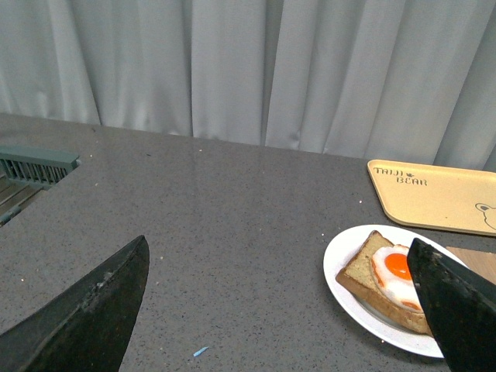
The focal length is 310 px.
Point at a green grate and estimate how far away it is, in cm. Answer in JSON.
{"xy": [31, 166], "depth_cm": 66.9}
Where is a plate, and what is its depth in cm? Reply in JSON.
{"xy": [341, 251], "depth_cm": 43.7}
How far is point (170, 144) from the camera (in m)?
0.755
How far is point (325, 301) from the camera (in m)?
0.393
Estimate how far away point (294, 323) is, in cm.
36.0
